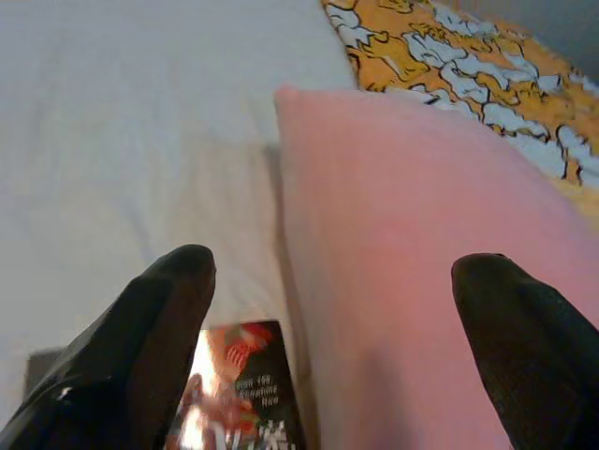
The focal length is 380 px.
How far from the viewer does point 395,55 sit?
644 millimetres

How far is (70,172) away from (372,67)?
453mm

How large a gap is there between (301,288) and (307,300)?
14 mm

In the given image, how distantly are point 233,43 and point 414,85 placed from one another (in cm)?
28.1

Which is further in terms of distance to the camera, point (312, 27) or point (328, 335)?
point (312, 27)

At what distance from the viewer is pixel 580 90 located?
84.8cm

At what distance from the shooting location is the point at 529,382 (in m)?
0.07

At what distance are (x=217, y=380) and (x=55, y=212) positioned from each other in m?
0.18

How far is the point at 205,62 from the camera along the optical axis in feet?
1.58

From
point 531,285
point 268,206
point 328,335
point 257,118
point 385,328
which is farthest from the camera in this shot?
point 257,118

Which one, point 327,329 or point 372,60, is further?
point 372,60

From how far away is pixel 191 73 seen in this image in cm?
45.7

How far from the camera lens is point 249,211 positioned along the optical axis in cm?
34.7

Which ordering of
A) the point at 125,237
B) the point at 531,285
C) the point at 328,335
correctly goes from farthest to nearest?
the point at 125,237 → the point at 328,335 → the point at 531,285

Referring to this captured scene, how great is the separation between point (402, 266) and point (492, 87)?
2.058 ft

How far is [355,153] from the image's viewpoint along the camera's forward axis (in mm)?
281

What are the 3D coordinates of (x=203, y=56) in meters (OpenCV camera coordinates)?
(-0.128, -0.217, 0.487)

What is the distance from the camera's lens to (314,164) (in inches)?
11.59

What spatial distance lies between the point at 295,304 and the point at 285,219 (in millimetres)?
69

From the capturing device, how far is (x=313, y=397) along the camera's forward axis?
0.26 metres

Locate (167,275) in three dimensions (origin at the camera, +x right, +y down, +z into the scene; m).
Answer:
(-0.029, 0.011, 0.080)

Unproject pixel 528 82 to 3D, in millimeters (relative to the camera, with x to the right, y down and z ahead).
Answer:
(465, -294, 778)

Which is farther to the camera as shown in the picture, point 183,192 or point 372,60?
point 372,60
